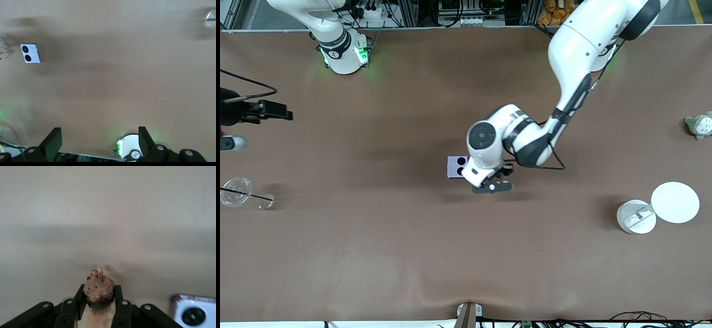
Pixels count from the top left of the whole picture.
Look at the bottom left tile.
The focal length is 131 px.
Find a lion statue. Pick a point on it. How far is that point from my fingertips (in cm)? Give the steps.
Where the fingertips would meet: pixel (100, 297), depth ≈ 16.4 cm
Lion statue: pixel (98, 293), depth ≈ 12.7 cm
Forward = object depth - fingertip depth = 12.7 - 16.4 = -3.7 cm
Right of the fingertips ≈ 0.0 cm
Down from the fingertips ≈ -1.9 cm
Straight-line distance = sqrt(forward^2 + right^2 + down^2) = sqrt((-3.7)^2 + 0.0^2 + (-1.9)^2) = 4.2 cm
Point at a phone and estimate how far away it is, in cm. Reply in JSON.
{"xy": [194, 312], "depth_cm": 18.3}
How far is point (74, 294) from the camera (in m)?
0.222
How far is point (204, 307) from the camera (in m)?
0.180
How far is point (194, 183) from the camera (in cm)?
16.6
